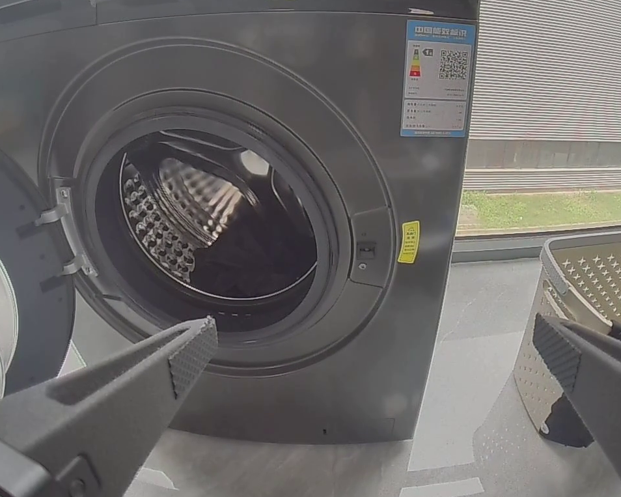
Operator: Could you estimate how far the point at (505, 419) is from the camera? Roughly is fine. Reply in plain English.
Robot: The point at (505, 419) sits about 64 centimetres away.
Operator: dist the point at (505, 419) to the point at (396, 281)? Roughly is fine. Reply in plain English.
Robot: It's about 51 centimetres.
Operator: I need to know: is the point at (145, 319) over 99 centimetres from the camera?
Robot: no
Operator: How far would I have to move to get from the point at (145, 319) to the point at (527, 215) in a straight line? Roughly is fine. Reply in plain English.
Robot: Roughly 115 centimetres in a straight line.
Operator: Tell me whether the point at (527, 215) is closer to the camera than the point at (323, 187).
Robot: no
